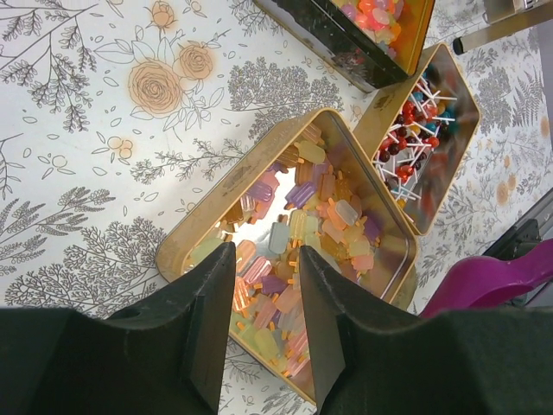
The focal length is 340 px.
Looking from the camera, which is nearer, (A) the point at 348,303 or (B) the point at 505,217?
(A) the point at 348,303

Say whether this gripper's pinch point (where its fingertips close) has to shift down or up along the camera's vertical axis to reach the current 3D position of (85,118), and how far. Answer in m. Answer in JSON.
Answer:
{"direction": "up", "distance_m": 0.080}

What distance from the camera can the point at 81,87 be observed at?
224mm

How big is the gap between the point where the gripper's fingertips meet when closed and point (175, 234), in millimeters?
119

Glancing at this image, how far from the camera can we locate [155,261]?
25.2cm

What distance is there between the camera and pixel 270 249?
0.999 feet

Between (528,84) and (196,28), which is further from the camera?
(528,84)

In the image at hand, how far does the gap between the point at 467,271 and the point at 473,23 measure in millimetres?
414

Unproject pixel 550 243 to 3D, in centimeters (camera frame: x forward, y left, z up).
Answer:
(26.5, -22.3, -2.6)

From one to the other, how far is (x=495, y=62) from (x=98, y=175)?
60.3 cm

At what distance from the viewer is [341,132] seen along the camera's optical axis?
0.946 ft

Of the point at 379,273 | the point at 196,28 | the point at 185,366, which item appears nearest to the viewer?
the point at 185,366

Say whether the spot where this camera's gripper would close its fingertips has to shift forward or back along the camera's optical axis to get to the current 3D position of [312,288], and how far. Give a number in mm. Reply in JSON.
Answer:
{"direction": "back", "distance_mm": 48}

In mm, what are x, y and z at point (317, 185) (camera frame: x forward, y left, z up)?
(323, -45, 24)

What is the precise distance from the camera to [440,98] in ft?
1.364

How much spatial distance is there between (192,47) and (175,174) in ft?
0.332

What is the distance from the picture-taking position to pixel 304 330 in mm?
314

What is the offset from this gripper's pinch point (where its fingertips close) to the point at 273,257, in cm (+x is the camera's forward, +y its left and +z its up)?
(15.6, -0.5, -2.4)

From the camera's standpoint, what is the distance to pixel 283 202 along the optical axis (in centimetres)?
31.3

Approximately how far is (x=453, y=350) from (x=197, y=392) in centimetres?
5.9

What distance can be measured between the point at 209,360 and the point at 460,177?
49.7 centimetres

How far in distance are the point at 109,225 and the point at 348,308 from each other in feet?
0.670

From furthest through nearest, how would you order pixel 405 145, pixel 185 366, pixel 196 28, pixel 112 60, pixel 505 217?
pixel 505 217
pixel 405 145
pixel 196 28
pixel 112 60
pixel 185 366

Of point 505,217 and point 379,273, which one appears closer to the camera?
point 379,273

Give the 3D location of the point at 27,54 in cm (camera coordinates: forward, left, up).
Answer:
(20.8, 15.1, 9.7)

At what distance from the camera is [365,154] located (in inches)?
11.46

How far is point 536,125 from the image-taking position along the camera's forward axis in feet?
2.040
